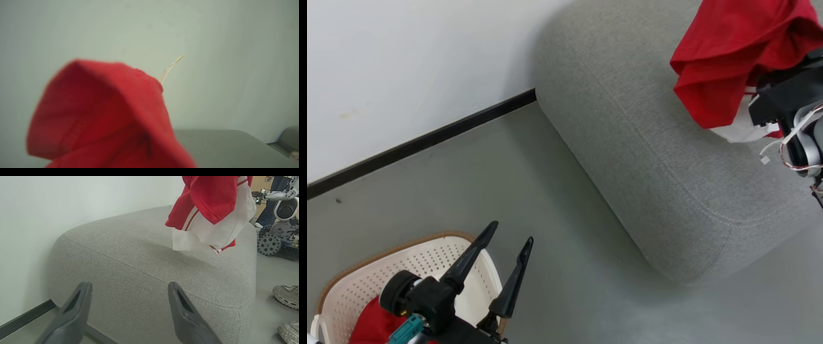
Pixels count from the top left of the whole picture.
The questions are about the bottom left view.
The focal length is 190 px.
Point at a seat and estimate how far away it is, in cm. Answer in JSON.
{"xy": [142, 261], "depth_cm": 43.7}
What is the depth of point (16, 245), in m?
0.49
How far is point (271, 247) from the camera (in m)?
1.59
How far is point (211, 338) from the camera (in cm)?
7.3
